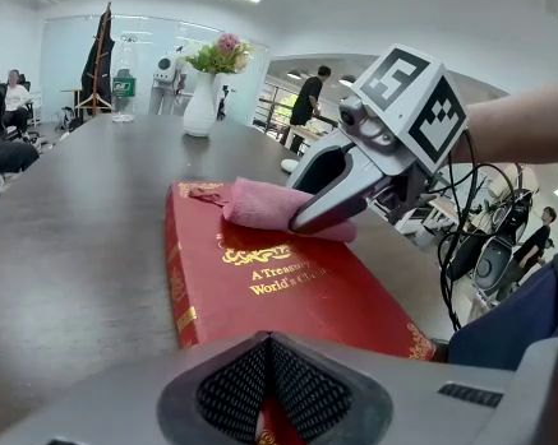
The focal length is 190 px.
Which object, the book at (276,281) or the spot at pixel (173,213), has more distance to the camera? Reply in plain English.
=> The spot at pixel (173,213) is more distant.
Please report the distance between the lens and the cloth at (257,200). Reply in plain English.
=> Estimated at 17.2 cm.
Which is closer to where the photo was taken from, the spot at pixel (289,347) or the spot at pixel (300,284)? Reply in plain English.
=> Pretty sure it's the spot at pixel (289,347).
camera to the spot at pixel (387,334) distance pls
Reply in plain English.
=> The depth is 12.6 cm.
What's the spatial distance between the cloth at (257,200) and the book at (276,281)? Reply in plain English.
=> Around 7.3 cm.
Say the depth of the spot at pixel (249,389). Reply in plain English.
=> 7.7 cm or so.
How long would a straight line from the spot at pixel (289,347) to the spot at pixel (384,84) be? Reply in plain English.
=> Close to 20.1 cm.
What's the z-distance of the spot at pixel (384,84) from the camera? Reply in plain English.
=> Close to 13.1 cm.
